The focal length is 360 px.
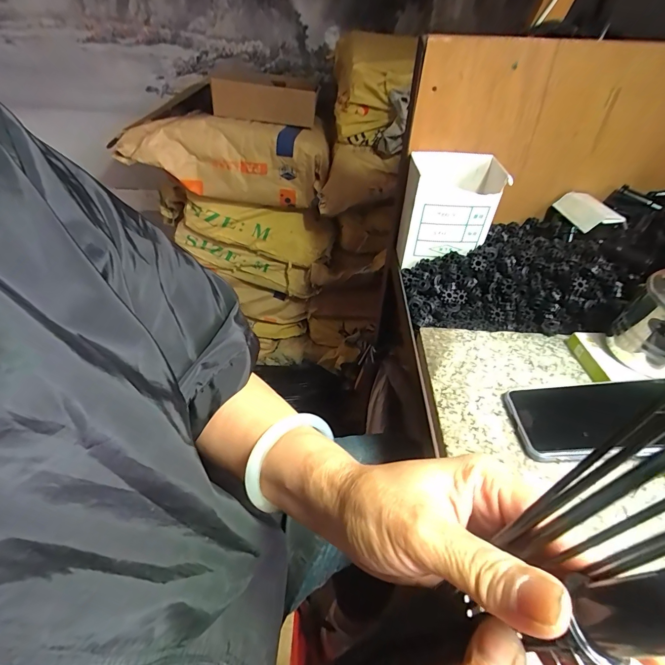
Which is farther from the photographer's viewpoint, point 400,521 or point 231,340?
point 231,340

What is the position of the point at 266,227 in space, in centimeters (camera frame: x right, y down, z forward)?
(-19.7, -31.4, 107.6)

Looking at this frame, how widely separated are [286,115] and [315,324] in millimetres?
676

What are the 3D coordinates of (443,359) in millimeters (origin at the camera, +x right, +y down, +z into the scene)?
(125, 30, 402)

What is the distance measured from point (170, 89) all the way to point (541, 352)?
1504 millimetres

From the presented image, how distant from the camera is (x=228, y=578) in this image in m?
0.230

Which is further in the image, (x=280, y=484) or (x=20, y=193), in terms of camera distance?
(x=280, y=484)

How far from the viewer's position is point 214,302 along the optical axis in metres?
0.308

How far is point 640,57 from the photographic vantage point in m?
0.427

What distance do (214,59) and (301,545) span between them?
57.95 inches

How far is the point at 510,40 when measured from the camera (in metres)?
0.428

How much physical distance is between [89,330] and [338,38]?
1.358m

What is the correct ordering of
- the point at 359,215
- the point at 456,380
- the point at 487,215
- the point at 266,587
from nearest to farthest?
1. the point at 266,587
2. the point at 456,380
3. the point at 487,215
4. the point at 359,215

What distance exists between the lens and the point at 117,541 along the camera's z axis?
0.585 ft

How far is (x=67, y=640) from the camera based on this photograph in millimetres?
147

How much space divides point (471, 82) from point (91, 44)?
143.7 cm

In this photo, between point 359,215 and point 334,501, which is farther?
point 359,215

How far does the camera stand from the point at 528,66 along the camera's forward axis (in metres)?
0.425

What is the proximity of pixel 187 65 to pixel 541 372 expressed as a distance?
4.861 feet

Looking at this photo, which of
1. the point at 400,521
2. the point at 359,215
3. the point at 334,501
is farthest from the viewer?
the point at 359,215

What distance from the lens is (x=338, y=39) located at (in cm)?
115.5

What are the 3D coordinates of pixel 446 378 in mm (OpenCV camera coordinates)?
(120, 48, 380)

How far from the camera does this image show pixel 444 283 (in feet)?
1.632
